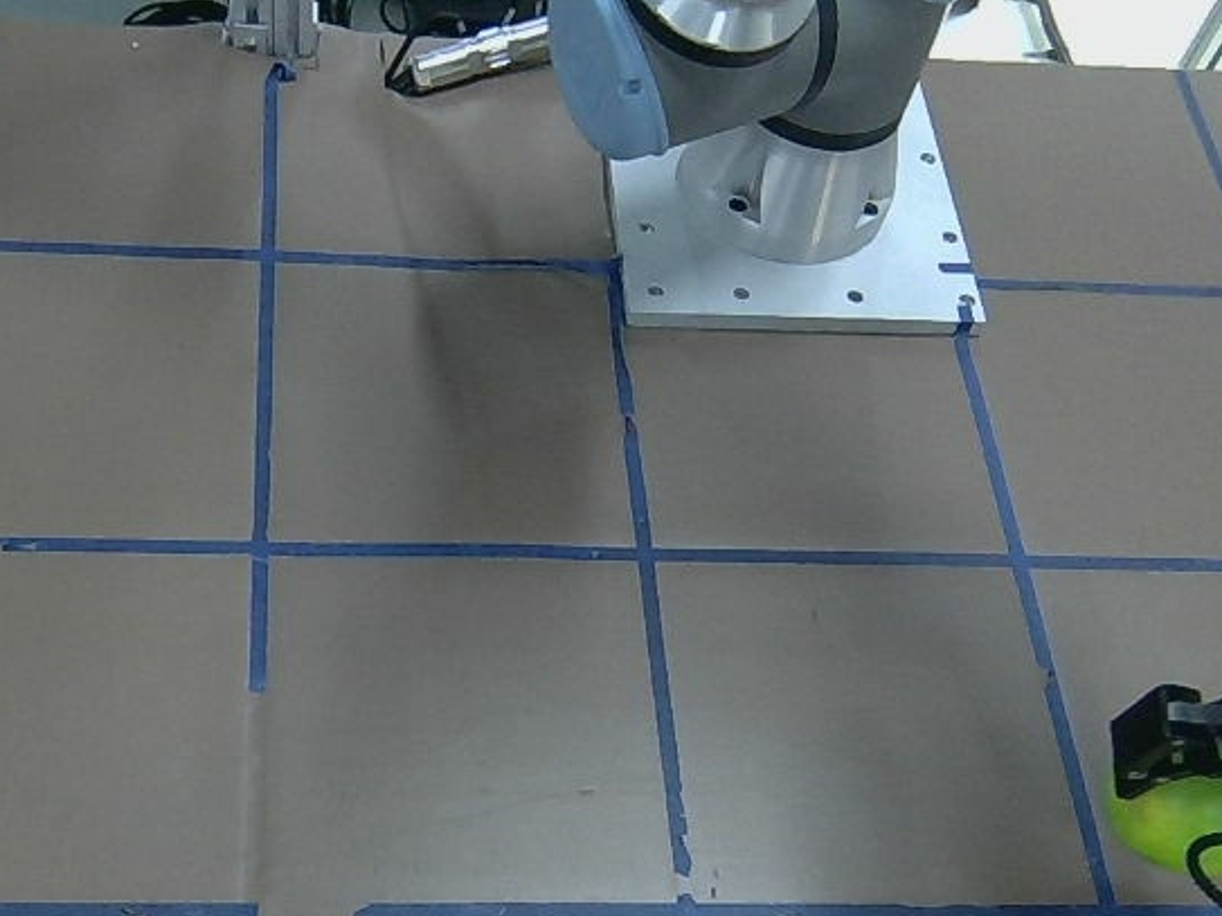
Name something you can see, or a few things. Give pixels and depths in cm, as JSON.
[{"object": "aluminium frame post", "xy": [273, 7], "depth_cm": 115.8}]
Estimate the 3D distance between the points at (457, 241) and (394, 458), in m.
0.20
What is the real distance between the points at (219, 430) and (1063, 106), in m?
0.72
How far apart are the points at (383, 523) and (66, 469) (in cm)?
20.4
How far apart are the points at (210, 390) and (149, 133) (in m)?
0.25
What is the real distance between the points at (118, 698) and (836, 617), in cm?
43.7
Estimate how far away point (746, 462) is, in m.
1.03
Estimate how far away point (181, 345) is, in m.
1.05
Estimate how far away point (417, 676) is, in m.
0.94
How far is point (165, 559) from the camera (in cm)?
95.8
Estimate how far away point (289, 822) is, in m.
0.88
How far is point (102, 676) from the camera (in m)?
0.92
